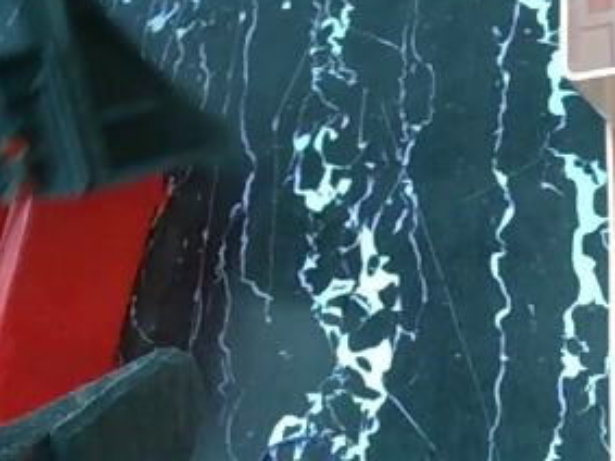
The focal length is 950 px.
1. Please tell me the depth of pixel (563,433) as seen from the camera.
347 millimetres.
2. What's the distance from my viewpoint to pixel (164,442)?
140 millimetres.
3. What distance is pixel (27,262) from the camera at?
428 millimetres.
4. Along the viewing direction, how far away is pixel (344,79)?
446 millimetres.
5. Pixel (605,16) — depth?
322 millimetres.
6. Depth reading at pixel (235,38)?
492 millimetres.
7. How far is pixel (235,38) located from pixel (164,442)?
374 millimetres.
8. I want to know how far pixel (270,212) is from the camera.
454 millimetres.
